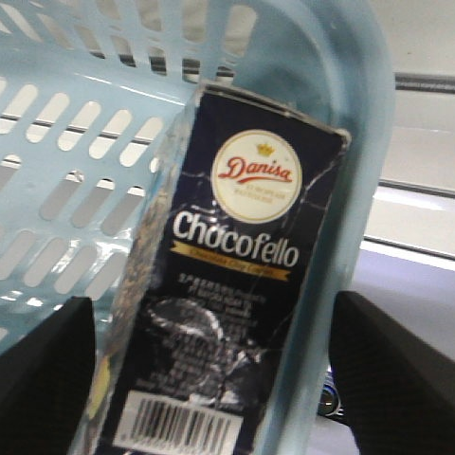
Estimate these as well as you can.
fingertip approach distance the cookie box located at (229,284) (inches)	0.2
